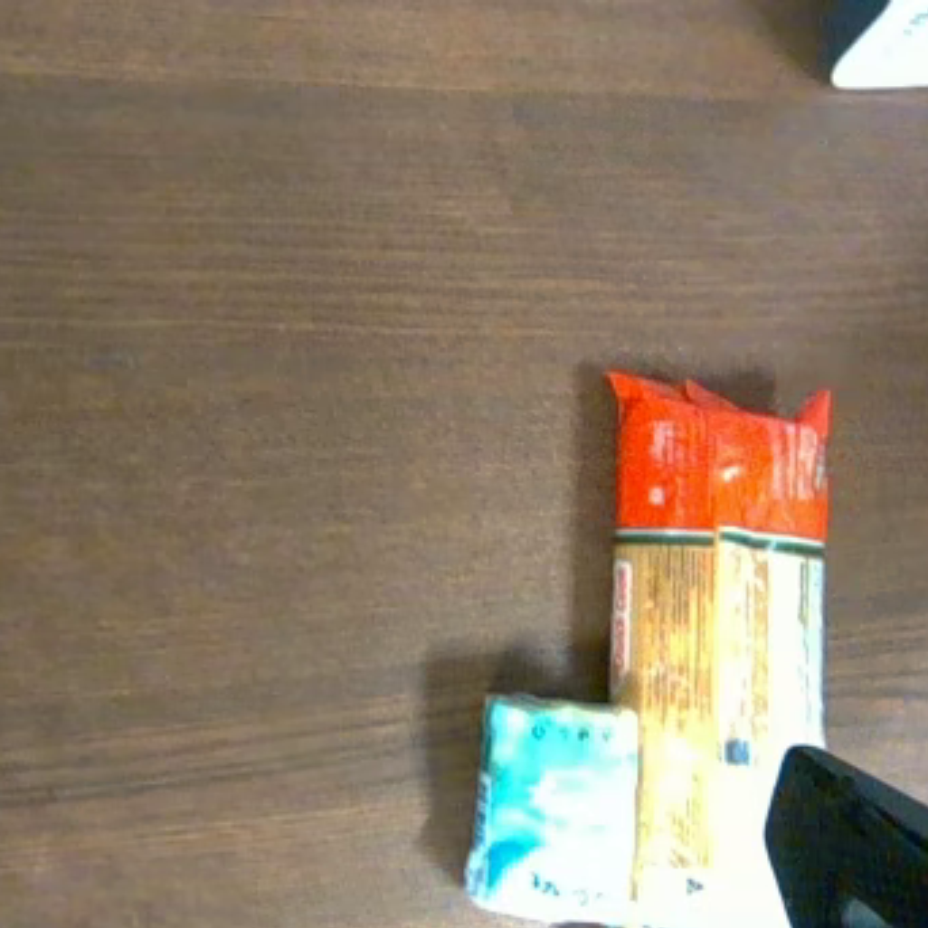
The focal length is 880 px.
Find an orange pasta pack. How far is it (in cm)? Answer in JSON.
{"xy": [723, 465], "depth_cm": 33.3}
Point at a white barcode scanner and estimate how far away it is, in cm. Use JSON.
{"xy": [902, 42], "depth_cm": 37.0}
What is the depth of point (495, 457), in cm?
35.4
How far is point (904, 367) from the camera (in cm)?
39.4
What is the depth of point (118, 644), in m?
0.320
